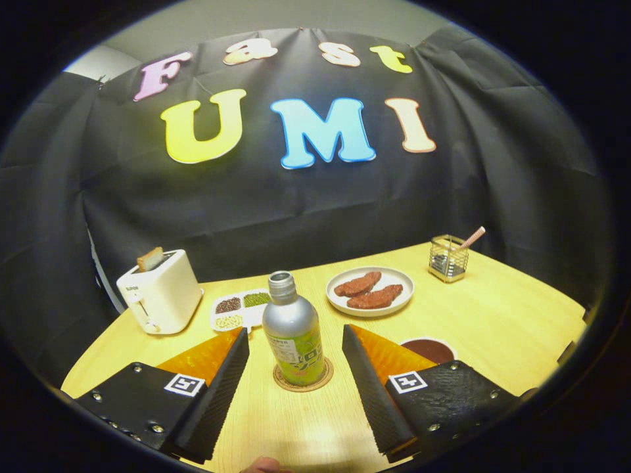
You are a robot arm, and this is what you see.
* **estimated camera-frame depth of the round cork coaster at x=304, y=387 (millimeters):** 223
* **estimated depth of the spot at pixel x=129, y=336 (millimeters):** 295
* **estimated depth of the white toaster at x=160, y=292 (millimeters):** 303
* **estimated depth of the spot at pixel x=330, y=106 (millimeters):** 612
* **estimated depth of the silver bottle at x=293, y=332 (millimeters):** 178
